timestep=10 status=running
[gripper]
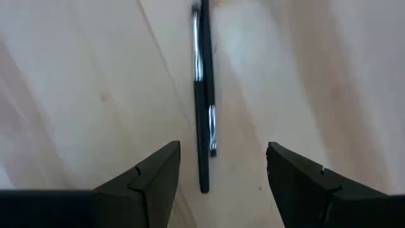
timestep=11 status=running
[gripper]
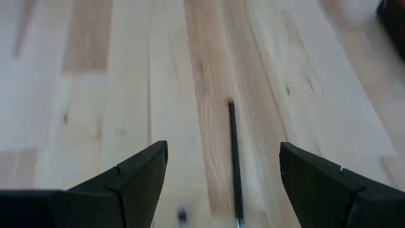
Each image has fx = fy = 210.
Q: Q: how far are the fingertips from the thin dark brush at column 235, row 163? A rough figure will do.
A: about 7 centimetres
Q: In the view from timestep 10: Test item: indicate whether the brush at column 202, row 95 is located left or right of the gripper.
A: left
